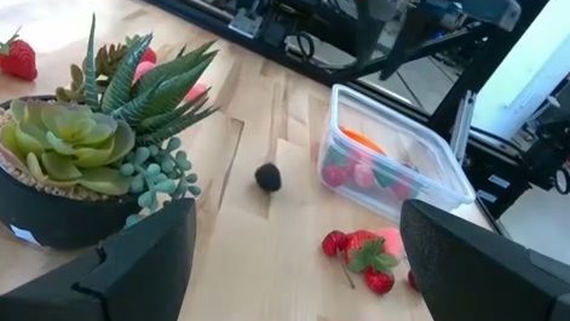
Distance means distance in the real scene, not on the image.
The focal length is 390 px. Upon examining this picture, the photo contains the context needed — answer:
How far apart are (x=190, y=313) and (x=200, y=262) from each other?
0.040 metres

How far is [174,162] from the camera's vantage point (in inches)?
8.60

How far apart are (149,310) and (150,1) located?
2.131 feet

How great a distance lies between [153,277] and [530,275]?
0.066 meters

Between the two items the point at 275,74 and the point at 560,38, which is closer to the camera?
the point at 275,74

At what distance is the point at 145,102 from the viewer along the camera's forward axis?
203 millimetres

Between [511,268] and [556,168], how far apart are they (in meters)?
0.753

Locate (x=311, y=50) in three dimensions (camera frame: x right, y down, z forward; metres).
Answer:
(0.047, -0.198, 0.701)

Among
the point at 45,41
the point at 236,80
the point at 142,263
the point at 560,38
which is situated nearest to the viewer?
the point at 142,263

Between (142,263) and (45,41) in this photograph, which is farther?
(45,41)

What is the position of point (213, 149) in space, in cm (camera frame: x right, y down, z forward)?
(-7.0, -1.1, 37.6)

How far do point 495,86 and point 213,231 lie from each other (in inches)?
116.43

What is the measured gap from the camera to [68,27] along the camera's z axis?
43.4 centimetres

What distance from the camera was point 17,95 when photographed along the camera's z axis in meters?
0.307

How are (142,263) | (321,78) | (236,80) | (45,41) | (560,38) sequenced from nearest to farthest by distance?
(142,263) → (45,41) → (236,80) → (321,78) → (560,38)

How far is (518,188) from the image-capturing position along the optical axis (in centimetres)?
70.6

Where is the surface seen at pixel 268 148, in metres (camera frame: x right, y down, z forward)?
(-0.019, -0.013, 0.425)

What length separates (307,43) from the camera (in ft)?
2.300

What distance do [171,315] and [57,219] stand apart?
0.125 meters

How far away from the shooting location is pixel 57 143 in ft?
0.551

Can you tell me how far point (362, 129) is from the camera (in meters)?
0.547

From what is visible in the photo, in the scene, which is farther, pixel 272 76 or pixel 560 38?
pixel 560 38

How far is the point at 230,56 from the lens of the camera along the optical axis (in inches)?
23.45
